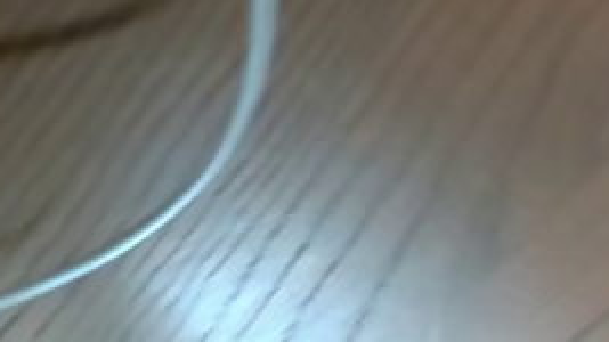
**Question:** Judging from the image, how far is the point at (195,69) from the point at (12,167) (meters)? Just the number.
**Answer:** 0.043

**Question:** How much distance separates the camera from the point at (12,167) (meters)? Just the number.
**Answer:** 0.151

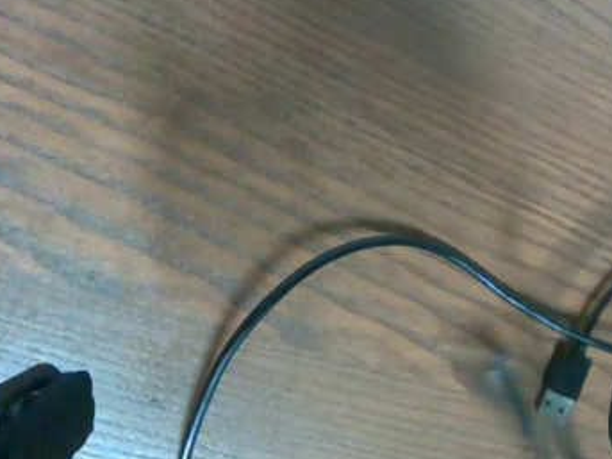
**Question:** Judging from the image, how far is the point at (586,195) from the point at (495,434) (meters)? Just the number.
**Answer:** 0.123

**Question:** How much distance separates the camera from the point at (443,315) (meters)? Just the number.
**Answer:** 0.257

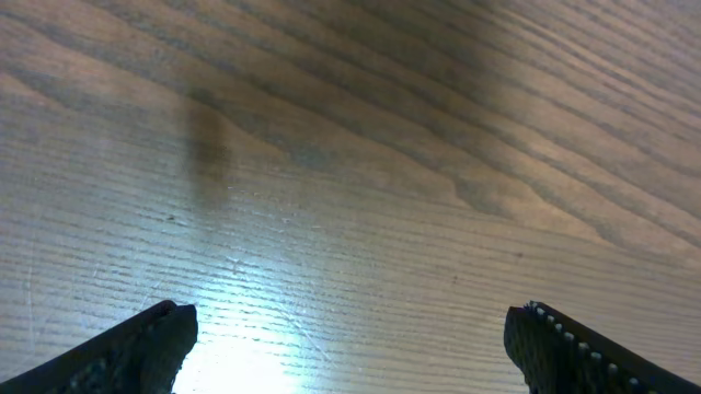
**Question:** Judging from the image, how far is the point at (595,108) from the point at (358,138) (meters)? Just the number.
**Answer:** 0.128

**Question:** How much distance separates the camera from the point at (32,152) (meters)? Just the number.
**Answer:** 0.128

